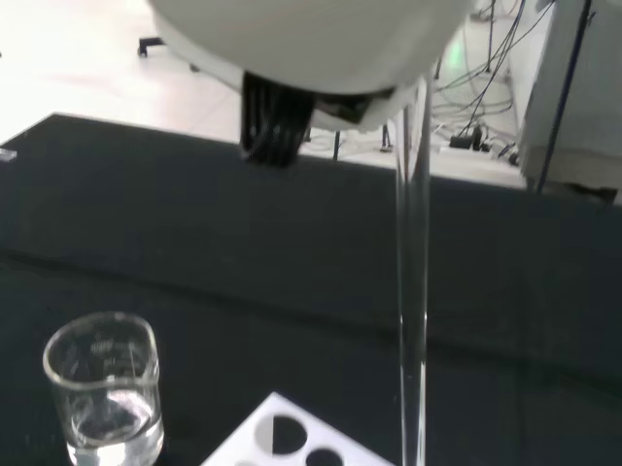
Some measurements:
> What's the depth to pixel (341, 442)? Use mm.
344
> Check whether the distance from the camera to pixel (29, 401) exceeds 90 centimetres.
No
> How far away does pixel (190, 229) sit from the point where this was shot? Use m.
0.679
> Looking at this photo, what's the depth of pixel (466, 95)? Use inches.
129.2
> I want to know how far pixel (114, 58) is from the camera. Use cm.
347.8
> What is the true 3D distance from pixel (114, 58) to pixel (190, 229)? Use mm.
3147
